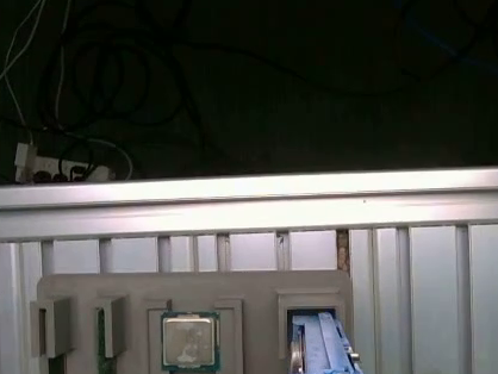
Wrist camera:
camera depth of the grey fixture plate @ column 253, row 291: 0.306m.
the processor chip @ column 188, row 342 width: 0.037m.
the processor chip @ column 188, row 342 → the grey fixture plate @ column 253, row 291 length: 0.051m.
